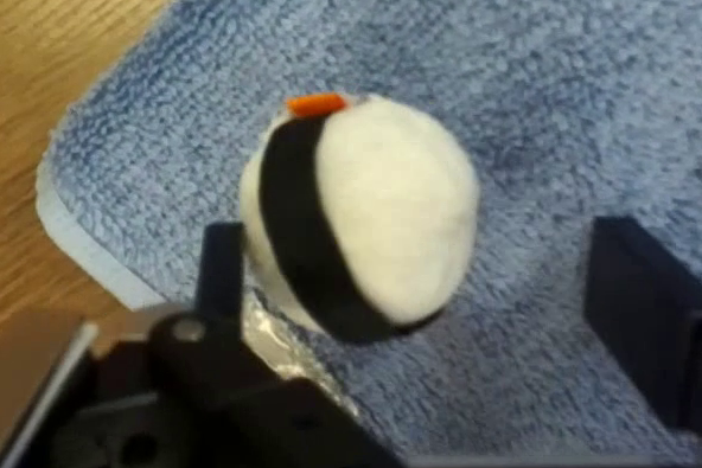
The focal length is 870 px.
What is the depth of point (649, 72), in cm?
16.4
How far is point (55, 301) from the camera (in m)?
0.222
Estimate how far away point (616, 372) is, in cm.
17.5
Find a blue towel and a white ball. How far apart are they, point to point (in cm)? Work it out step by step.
Blue towel: pixel (586, 5), depth ≈ 16.4 cm
White ball: pixel (402, 206), depth ≈ 14.5 cm
Offset across the image ≈ 5.3 cm
Depth offset = 16.4 − 14.5 = 1.9 cm
Distance = √(offset across the image² + depth offset²) = √(5.3² + 1.9²) = 5.6 cm
